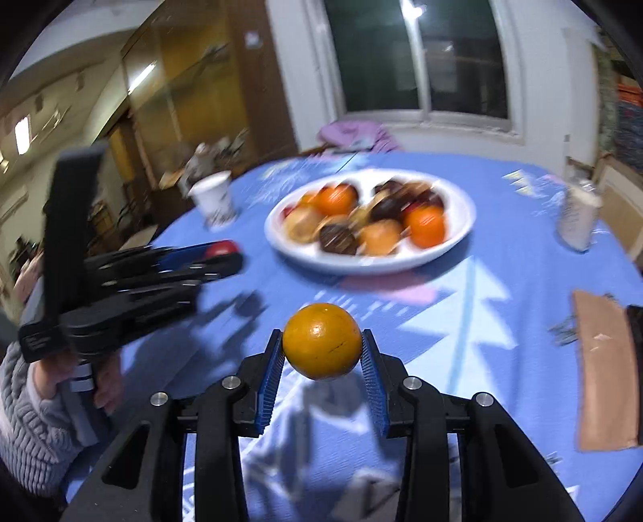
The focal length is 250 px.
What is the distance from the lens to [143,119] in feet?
4.090

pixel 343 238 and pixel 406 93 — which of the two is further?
pixel 406 93

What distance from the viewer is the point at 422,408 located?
2.48 inches

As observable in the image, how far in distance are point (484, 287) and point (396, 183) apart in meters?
0.163

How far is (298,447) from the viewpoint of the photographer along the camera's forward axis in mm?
132

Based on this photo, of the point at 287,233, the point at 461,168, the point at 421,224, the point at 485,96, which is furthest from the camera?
the point at 485,96

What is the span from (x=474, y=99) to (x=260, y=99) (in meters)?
1.190

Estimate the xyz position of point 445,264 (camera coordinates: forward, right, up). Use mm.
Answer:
(239, 129, 11)

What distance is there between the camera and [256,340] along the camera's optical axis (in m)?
0.209

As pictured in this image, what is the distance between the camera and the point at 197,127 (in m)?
1.265

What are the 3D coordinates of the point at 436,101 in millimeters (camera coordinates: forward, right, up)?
(1045, 644, 979)

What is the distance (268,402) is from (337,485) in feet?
0.299

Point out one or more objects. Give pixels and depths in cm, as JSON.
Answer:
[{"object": "orange fruit", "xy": [321, 341], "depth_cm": 10.1}]

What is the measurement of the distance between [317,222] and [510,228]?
265mm

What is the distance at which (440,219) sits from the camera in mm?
228

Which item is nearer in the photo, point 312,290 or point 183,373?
point 183,373

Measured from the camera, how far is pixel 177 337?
22.3 cm

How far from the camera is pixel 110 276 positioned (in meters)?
0.129
